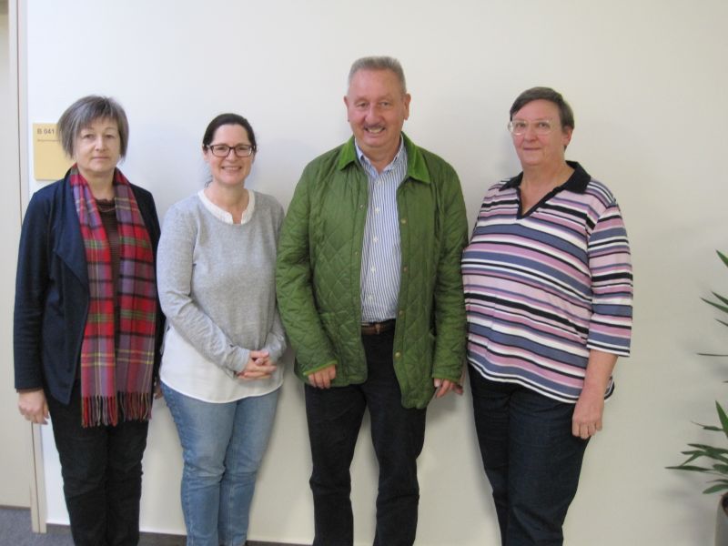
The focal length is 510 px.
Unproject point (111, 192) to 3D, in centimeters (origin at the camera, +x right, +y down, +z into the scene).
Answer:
(-82, -26, 167)

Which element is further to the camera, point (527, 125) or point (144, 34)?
point (144, 34)

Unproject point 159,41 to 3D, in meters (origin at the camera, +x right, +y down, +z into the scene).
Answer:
(-0.77, -0.88, 1.94)

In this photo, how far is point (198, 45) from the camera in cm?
193

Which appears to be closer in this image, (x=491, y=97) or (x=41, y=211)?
(x=41, y=211)

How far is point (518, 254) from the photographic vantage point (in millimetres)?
1475

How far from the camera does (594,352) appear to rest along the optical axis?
1.43 m

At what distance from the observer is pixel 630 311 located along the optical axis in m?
1.39

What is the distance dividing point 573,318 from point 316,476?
0.99 meters

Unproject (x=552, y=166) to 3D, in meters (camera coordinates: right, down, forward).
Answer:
(0.55, -0.31, 1.50)

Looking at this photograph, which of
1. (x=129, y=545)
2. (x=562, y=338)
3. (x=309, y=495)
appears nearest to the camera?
(x=562, y=338)

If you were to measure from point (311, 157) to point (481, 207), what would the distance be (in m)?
0.67

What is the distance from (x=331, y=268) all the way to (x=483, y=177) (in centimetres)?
71

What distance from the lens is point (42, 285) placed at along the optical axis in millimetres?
1549

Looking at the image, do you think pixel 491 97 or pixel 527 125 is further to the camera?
pixel 491 97

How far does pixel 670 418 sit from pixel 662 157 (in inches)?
37.4

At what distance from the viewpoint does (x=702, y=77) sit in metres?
1.76

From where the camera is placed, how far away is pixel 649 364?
1893mm

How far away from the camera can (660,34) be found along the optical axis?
1.76m

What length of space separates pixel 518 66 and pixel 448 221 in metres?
0.67

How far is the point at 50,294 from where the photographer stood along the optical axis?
1.57 meters

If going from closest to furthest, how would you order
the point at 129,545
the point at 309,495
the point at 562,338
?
the point at 562,338 → the point at 129,545 → the point at 309,495

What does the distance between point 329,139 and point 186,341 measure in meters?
0.89
